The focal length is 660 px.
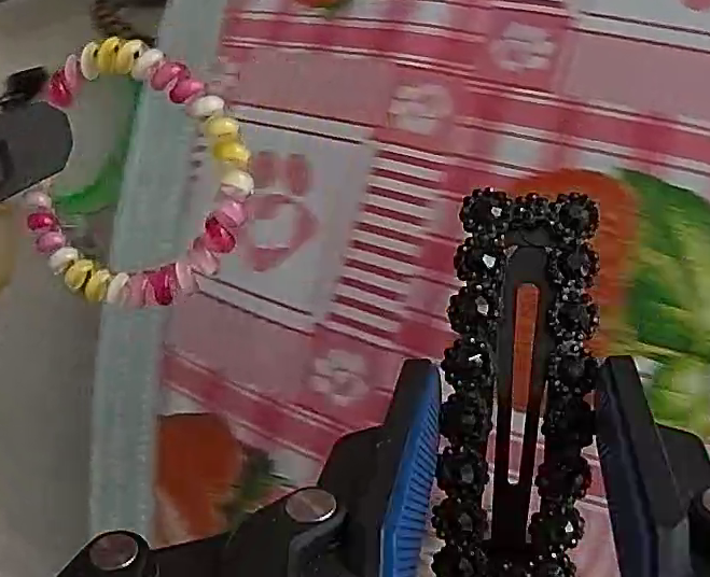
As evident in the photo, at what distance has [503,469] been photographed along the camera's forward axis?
118 mm

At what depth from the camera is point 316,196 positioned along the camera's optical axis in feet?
0.776

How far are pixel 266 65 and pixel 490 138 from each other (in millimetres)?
103

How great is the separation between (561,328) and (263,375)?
0.140 m

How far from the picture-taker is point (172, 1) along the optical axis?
24.0cm

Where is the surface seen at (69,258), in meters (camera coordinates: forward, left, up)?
(0.162, 0.075, 0.006)

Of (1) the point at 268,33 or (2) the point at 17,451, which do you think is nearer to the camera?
(1) the point at 268,33

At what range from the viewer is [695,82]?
18.0cm

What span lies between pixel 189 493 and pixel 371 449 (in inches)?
7.04

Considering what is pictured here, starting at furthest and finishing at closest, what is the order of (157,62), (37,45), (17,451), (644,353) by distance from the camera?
(37,45) > (17,451) > (644,353) > (157,62)

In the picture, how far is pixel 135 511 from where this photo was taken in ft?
0.800

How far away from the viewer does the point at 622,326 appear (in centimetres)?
18.2

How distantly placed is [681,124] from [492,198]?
0.308 ft

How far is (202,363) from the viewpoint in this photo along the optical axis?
0.825 ft

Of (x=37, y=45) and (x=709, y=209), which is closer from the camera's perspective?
(x=709, y=209)

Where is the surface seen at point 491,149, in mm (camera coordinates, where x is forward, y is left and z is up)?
(209, -44, 45)

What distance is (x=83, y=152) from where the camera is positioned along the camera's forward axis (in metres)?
0.297

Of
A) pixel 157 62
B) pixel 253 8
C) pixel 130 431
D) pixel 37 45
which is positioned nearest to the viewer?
pixel 157 62

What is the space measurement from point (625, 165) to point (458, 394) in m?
0.109

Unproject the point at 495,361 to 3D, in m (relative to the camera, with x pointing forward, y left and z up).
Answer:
(0.120, -0.025, -0.014)

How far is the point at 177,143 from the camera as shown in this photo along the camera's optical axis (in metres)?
0.256

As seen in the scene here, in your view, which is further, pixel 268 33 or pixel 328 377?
pixel 268 33

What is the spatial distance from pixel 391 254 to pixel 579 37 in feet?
0.316
